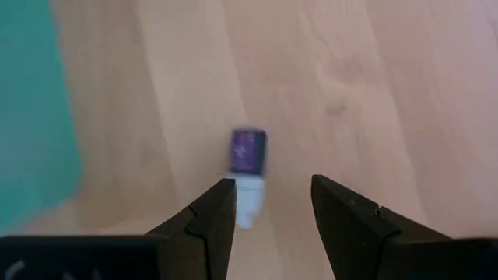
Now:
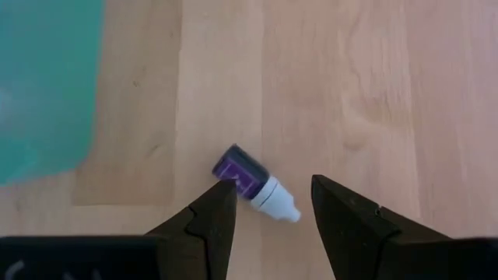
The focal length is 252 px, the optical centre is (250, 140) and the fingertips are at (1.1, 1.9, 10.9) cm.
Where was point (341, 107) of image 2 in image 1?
[316, 78]
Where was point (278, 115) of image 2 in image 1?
[258, 97]
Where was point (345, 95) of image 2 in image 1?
[317, 63]
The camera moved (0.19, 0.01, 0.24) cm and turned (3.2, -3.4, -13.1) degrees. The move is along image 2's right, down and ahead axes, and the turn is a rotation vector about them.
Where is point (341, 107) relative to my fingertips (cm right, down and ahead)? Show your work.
Same point in image 1: (316, 78)
Lens distortion: small
Without the rotation = (316, 78) rotated by (-3.2, 3.4, 13.1) degrees = (342, 110)
Shift in y = 110 − 107 = 3 px, too small to triangulate
Depth ≈ 15.1 cm
Right of the camera = (x − centre x) × depth / focal length = (341 − 250) × 15.1 / 252 = 5.5 cm
Down from the camera = (y − centre y) × depth / focal length = (107 − 140) × 15.1 / 252 = -2.0 cm
From the fingertips = (right, down, depth) − fingertips = (5.5, -2.0, 15.1) − (1.1, 1.9, 10.9) = (4.4, -3.9, 4.2) cm
Is that point where the fingertips would close? no
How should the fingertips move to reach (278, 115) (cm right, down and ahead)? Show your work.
Same point in image 1: (258, 97)
Lens distortion: small
Without the rotation = (258, 97) rotated by (-3.2, 3.4, 13.1) degrees = (281, 116)
Shift in x = 281 − 278 = 3 px, too small to triangulate
Depth ≈ 14.4 cm
Right of the camera = (x − centre x) × depth / focal length = (278 − 250) × 14.4 / 252 = 1.6 cm
Down from the camera = (y − centre y) × depth / focal length = (115 − 140) × 14.4 / 252 = -1.4 cm
From the fingertips = (right, down, depth) − fingertips = (1.6, -1.4, 14.4) − (1.1, 1.9, 10.9) = (0.5, -3.3, 3.5) cm
Is that point where the fingertips would close? no
